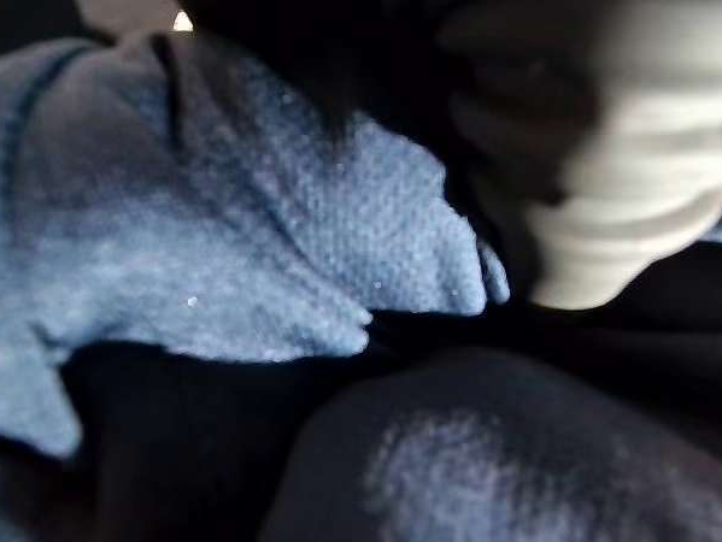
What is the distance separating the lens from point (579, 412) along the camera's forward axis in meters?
0.07

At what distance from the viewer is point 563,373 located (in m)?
0.07

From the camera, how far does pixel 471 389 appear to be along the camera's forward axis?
66 millimetres

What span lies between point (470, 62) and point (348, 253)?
0.04 m

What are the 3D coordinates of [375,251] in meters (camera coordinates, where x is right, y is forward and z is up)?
(0.002, 0.061, 0.003)

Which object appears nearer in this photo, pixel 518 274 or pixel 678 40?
pixel 678 40

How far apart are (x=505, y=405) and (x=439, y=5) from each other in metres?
0.06

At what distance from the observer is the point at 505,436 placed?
0.06 metres

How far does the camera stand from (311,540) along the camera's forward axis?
0.200 ft

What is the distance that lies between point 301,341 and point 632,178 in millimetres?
57

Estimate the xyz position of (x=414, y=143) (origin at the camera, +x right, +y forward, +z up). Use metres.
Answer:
(0.008, 0.061, 0.020)

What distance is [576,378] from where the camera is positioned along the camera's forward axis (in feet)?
0.25

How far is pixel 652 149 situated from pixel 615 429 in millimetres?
45

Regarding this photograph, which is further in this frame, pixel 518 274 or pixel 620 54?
pixel 518 274

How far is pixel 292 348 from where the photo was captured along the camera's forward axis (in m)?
0.07

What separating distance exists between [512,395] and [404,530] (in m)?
0.03

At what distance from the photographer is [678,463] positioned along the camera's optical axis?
6.1 centimetres

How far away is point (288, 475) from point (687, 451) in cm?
7.0

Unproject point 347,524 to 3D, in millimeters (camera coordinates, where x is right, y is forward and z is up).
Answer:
(-2, 56, -39)

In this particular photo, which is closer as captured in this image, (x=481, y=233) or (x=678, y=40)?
(x=678, y=40)

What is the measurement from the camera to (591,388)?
72 mm
